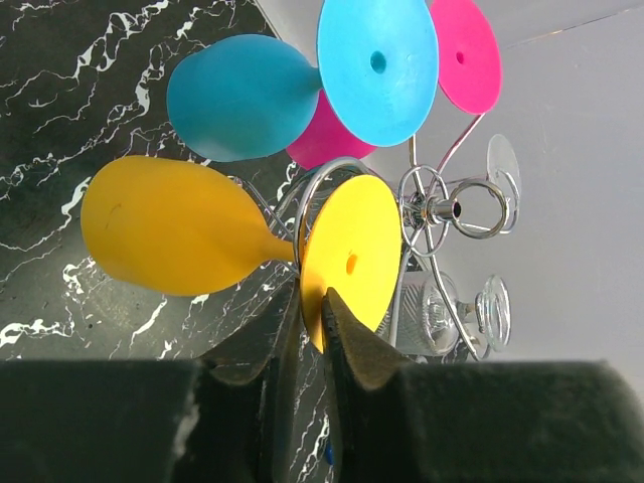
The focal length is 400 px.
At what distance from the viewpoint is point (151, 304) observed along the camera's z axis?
441 mm

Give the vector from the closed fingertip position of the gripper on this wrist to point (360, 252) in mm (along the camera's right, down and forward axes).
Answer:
(21, -16, 16)

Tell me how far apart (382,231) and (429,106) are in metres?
0.069

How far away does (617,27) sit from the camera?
0.418 metres

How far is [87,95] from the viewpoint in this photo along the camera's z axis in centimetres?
39.6

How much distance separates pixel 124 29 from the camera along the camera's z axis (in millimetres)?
421

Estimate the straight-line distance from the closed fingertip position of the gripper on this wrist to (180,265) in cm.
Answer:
7.6

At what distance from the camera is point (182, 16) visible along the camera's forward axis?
46.9cm

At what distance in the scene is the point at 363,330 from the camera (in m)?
0.099

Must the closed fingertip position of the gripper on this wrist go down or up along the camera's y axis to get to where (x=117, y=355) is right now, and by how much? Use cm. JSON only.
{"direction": "down", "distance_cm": 9.9}

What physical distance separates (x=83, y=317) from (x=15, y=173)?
0.148 meters

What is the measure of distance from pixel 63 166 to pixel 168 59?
176 mm

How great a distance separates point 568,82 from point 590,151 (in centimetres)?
11.0

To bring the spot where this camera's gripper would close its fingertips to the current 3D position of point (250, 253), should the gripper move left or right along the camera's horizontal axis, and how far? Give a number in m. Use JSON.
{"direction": "left", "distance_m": 0.029}

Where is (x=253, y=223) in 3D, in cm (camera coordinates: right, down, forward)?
(-2.9, -1.0, 18.9)

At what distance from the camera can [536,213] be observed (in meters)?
0.649

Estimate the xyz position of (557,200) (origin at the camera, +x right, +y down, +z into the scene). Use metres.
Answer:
(0.382, -0.068, 0.612)

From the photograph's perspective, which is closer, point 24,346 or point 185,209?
point 185,209

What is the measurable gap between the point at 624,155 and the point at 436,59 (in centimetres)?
47.8

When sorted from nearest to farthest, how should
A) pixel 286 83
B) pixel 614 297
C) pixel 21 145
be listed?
pixel 286 83
pixel 21 145
pixel 614 297

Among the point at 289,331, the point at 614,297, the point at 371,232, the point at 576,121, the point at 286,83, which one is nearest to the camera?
the point at 289,331

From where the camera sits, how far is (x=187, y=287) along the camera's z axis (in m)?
0.200

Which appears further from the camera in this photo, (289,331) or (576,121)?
(576,121)

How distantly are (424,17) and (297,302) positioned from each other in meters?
0.146

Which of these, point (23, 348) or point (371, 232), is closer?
point (371, 232)

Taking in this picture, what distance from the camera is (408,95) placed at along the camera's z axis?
18.4 centimetres

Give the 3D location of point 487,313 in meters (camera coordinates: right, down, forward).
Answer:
(0.123, 0.049, 0.278)
